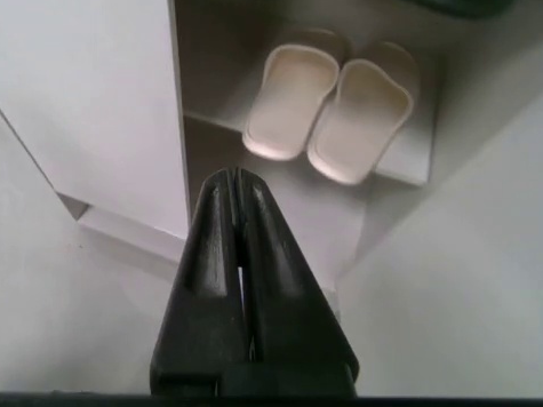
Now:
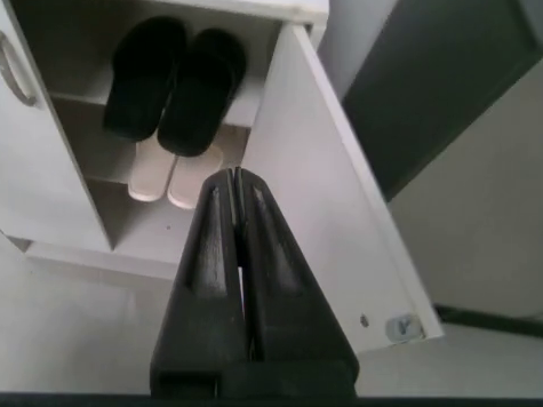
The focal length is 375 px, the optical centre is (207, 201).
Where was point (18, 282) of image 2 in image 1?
[61, 256]
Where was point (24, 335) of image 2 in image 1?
[55, 324]
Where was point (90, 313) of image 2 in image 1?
[142, 313]
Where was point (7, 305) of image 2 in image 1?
[42, 282]
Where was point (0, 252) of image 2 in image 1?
[48, 215]
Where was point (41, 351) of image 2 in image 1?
[72, 350]
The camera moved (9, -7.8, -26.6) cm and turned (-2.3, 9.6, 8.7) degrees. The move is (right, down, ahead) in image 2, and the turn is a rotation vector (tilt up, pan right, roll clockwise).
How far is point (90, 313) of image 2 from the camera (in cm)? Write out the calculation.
In image 1: (142, 313)
Lens distortion: small
Without the rotation = (142, 313) rotated by (2.3, -9.6, -8.7) degrees = (94, 315)
Shift in x = 94 - 90 = 4 px, too small to triangulate
Estimated depth ~ 97.7 cm
